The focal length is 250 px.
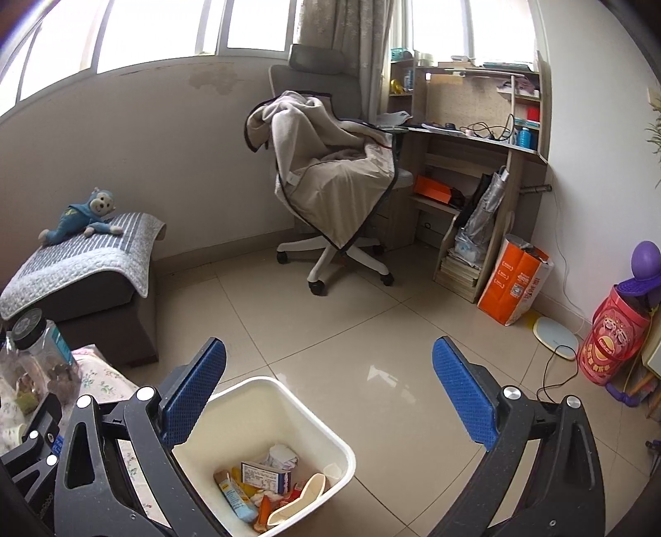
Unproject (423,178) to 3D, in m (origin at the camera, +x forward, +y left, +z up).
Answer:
(1.297, -0.517, 0.515)

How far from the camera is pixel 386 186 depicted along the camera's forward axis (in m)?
0.822

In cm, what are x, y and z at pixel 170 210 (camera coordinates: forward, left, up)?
(99.7, 75.1, 27.7)

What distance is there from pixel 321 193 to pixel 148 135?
2.747 ft

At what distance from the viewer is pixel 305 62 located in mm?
928

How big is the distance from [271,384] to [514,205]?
1.136 m

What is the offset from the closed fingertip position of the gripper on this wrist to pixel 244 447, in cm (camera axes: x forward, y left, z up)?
(25.2, 16.7, -30.3)

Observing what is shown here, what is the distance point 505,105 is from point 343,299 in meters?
1.302

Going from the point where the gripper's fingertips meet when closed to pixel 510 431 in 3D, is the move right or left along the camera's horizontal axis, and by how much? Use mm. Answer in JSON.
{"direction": "right", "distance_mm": 48}

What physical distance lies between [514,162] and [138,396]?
1.128m

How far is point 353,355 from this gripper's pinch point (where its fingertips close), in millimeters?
679

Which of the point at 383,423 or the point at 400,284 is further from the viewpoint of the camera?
the point at 400,284

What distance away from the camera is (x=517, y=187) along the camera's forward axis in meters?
0.862

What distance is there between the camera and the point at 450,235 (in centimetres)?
106.5

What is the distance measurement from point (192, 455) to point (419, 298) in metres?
0.986

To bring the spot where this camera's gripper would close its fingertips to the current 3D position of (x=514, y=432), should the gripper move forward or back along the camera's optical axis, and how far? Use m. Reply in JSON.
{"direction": "back", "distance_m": 0.084}

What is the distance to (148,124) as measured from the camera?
0.756 meters

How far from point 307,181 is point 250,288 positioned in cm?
52.1

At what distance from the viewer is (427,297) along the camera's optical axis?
3.461 feet

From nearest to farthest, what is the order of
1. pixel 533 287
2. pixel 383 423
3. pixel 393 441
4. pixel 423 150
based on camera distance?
pixel 393 441 → pixel 383 423 → pixel 533 287 → pixel 423 150

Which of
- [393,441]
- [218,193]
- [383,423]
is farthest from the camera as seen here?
[218,193]

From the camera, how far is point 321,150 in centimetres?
87.9

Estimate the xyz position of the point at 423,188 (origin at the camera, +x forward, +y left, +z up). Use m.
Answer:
(1.305, -0.515, 0.452)

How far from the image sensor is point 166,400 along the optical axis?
2.41 inches

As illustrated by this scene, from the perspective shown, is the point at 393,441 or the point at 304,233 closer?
the point at 393,441

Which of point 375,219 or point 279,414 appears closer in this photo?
point 279,414

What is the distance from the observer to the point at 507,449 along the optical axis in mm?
40
